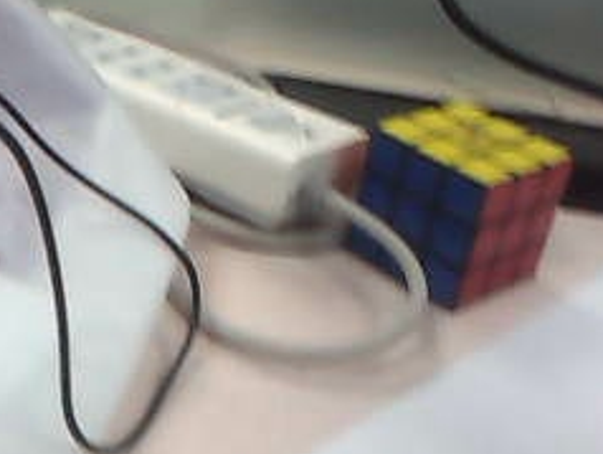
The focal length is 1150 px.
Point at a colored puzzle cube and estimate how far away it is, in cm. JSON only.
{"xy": [462, 178], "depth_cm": 42.7}
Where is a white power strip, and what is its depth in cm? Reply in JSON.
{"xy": [259, 153], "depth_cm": 45.7}
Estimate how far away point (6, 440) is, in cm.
31.7
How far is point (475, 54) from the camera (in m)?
0.665
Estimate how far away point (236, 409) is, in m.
0.378
